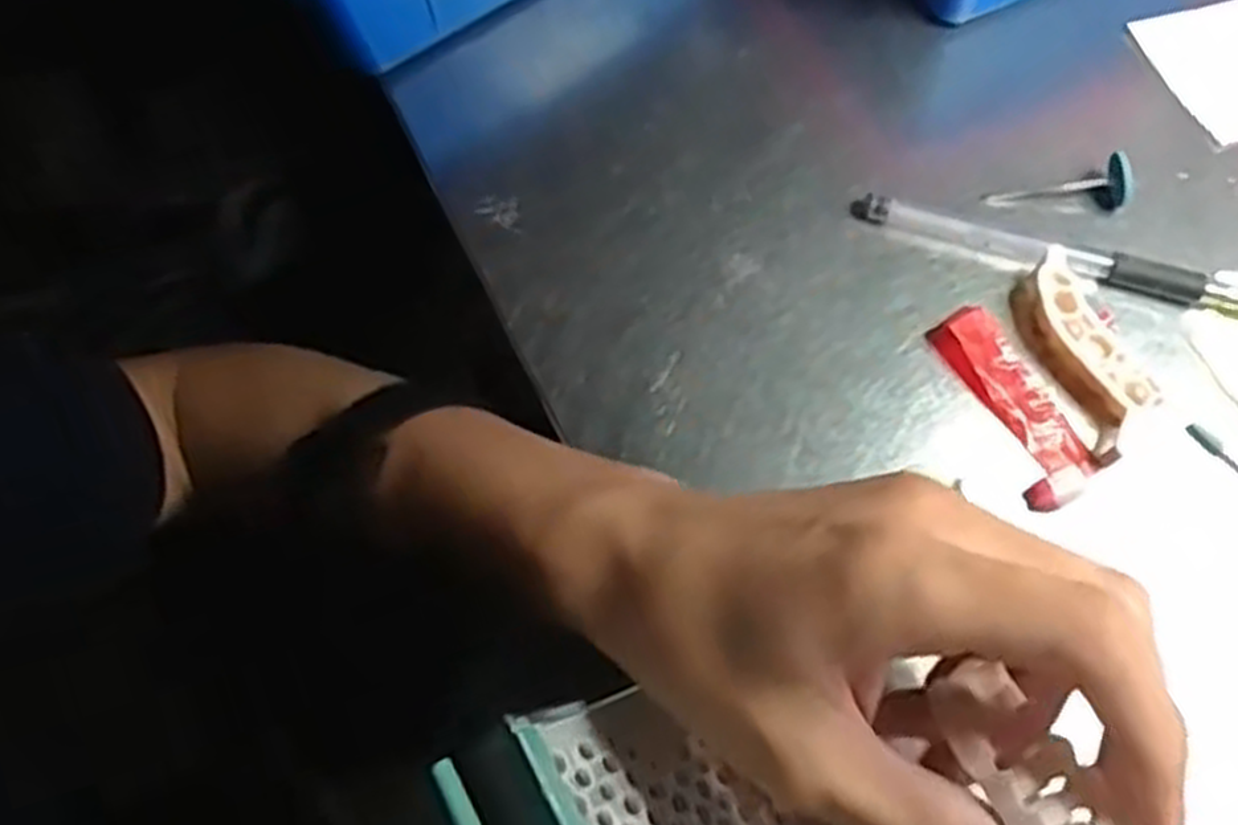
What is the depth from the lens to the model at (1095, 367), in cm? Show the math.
Edges: (1030, 270), (1143, 444)
Real size parallel to the image plane ≈ 6.4 cm
Size in pixels = √((1143 − 1030)² + (444 − 270)²) = 207 px
Focal length ≈ 1050 px
Depth = focal length × real size / size in pixels = 1050 × 6.4 / 207 = 32.5 cm
